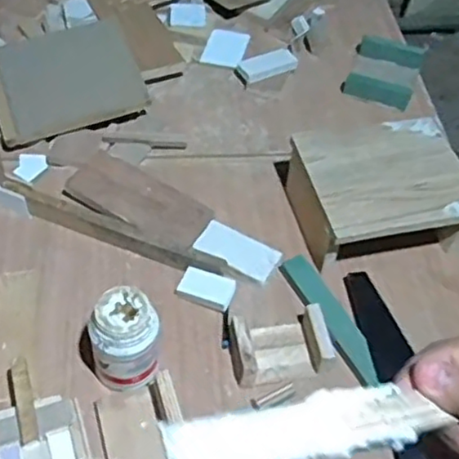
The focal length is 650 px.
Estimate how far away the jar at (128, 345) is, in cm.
76.6
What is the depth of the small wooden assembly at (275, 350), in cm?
82.3
